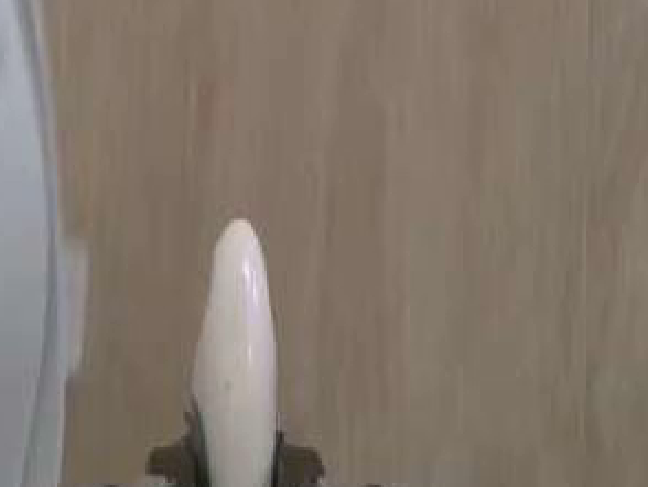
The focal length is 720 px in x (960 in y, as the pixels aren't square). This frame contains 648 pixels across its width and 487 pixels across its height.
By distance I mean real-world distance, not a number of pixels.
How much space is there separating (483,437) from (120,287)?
334 mm

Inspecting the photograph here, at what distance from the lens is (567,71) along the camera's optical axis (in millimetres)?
542

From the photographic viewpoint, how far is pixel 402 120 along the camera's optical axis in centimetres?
57.9

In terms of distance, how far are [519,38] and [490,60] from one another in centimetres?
2.2

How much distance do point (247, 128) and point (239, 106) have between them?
0.018 meters

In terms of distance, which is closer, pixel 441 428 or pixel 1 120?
pixel 1 120

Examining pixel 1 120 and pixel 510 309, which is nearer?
pixel 1 120

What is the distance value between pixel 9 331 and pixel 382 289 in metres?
0.361

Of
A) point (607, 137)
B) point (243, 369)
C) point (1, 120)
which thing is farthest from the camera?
point (607, 137)

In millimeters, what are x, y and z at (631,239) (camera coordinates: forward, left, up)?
(520, -202, 2)

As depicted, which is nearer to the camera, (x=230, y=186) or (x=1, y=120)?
(x=1, y=120)

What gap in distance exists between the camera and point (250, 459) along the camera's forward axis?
0.551 ft

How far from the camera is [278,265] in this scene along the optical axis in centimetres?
60.0

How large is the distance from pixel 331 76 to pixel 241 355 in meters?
0.447

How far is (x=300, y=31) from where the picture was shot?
0.614 metres

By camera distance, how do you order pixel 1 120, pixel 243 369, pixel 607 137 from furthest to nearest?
pixel 607 137 → pixel 1 120 → pixel 243 369

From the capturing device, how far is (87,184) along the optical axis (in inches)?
26.69

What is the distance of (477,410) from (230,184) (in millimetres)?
246

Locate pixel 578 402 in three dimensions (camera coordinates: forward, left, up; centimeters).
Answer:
(52.3, -17.0, -8.1)

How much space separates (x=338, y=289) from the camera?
0.585m

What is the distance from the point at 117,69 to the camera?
2.218 feet

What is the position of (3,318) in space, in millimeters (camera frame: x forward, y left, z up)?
(246, 117, -21)

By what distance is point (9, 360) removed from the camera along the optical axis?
250 millimetres
